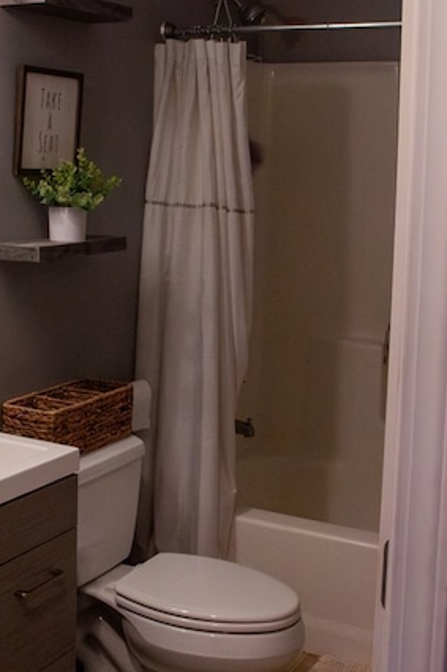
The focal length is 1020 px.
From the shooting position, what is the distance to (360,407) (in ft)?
12.8

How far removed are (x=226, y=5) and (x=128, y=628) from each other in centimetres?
212

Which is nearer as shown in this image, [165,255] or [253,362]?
[165,255]

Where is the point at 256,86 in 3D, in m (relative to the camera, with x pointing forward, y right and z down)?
(3.85, 0.13, -0.96)

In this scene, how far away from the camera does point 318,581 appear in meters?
3.30

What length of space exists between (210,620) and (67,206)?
3.61 feet

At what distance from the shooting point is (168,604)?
8.59ft

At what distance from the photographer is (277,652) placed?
2.59m

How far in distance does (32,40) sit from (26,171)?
352 mm

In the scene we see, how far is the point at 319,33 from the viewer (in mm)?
3873

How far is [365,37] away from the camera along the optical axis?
3.82 metres

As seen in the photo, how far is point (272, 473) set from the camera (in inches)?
159

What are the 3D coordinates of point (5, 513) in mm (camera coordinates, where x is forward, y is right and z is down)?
(2121, -452, 364)

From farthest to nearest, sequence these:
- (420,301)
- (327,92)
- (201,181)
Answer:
1. (327,92)
2. (201,181)
3. (420,301)

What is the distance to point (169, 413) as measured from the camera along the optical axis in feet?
10.7

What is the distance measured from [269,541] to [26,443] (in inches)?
48.9

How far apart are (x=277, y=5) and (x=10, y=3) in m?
1.70

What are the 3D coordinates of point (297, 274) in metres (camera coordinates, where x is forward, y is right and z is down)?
(3.99, 0.29, -0.24)

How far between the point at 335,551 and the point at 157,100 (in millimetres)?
1509

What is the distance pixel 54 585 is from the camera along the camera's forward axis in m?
2.36

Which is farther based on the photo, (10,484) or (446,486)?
(10,484)

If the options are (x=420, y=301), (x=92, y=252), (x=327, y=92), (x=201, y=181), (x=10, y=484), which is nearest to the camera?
(x=420, y=301)

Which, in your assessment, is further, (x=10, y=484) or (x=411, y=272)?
(x=10, y=484)
